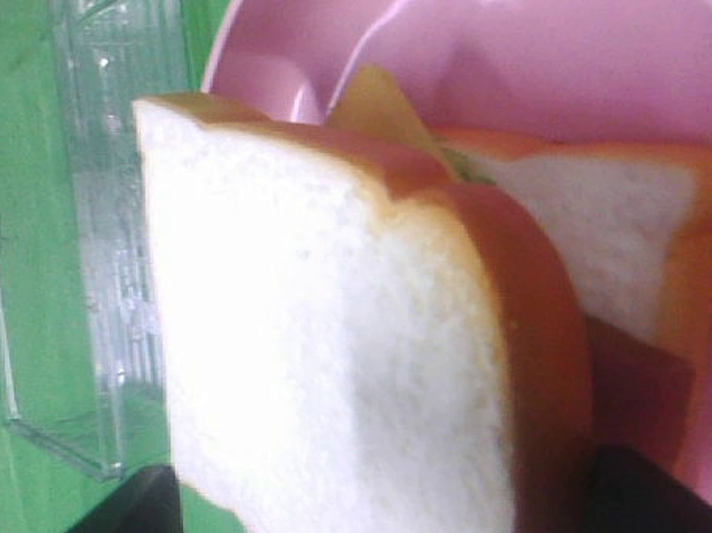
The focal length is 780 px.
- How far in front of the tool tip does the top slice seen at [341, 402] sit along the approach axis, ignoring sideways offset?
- 0.024m
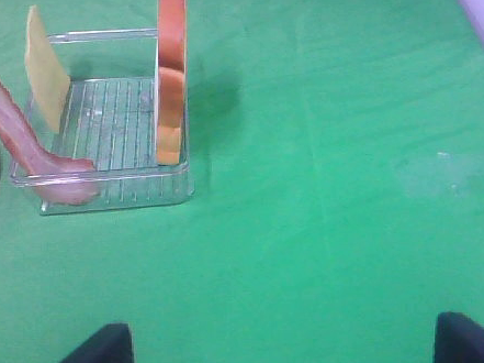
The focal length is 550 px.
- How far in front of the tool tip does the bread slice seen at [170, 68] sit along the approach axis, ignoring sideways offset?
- 0.316m
